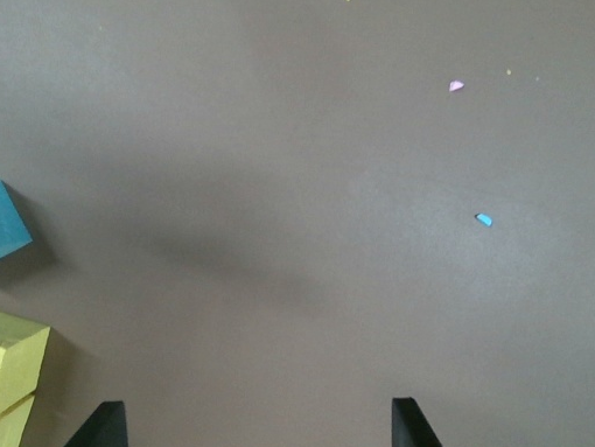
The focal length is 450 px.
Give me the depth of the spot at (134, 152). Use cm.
37.2 cm.
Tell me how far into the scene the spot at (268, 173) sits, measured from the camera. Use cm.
36.9 cm.
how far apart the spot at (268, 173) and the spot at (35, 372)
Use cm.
26.6 cm.
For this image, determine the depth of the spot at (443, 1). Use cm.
35.6 cm.
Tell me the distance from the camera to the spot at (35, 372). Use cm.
38.0 cm.
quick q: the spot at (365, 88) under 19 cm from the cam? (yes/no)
No.
